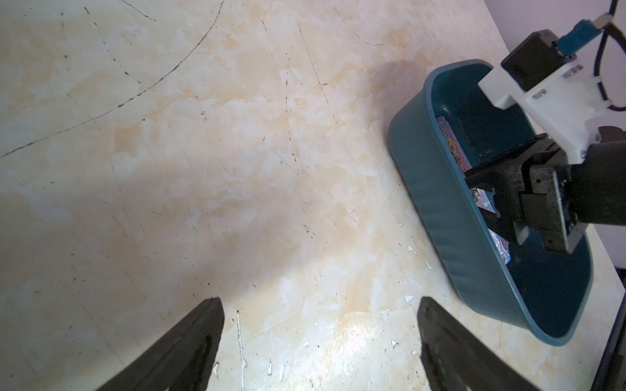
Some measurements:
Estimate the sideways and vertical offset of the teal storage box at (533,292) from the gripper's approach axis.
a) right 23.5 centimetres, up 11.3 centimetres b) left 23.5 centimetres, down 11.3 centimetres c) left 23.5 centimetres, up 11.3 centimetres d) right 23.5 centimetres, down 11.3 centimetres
d) right 23.5 centimetres, down 11.3 centimetres

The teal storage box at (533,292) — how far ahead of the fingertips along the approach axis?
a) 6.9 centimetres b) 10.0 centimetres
b) 10.0 centimetres

